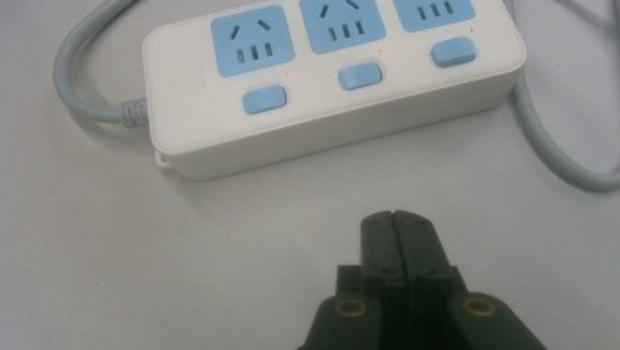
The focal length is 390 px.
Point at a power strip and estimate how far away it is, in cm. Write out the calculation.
Position in the image: (291, 78)
Edge pixels: (150, 111), (511, 21)
Size in the image = sqrt((511 - 150)^2 + (111 - 21)^2) = 372 px
Physical size: about 16.4 cm
Distance = focal length * physical size / size in the image = 390 * 16.4 / 372 = 17.2 cm
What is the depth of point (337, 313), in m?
0.071
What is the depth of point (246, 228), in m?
0.179
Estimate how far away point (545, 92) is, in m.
0.196
